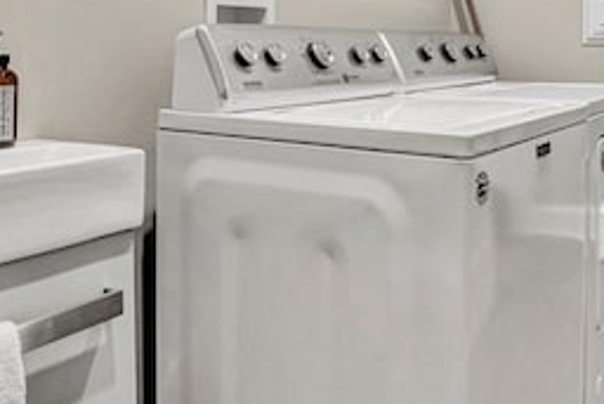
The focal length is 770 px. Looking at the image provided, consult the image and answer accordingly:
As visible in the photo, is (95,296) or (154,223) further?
(154,223)

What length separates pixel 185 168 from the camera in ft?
4.80

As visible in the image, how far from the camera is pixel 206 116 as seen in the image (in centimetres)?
142

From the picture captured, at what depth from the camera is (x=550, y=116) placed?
136 centimetres

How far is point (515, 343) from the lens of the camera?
1.30 metres

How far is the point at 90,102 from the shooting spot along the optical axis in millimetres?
1543

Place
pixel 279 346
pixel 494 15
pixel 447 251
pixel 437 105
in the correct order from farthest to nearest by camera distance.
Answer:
pixel 494 15 > pixel 437 105 > pixel 279 346 > pixel 447 251

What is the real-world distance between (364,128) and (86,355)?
55cm

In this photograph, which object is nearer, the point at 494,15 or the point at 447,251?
the point at 447,251

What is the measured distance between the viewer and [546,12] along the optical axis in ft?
8.46

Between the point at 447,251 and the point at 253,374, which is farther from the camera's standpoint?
the point at 253,374

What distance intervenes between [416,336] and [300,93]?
0.64 meters

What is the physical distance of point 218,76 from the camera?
144 centimetres

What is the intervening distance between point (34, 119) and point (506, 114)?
0.86m

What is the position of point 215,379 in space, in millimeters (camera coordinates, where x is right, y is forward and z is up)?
(-151, 1478, -313)

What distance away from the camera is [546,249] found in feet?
4.58

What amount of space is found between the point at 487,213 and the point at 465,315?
15cm

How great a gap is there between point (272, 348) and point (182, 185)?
342mm

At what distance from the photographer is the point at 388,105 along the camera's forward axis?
5.35ft

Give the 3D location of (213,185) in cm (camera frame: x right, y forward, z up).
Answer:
(-16, 142, 3)

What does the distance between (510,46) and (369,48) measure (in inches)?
37.9

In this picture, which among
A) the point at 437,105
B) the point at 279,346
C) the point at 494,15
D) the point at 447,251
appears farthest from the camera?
the point at 494,15

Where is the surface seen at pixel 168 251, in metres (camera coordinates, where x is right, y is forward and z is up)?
(-0.25, 1.52, -0.09)
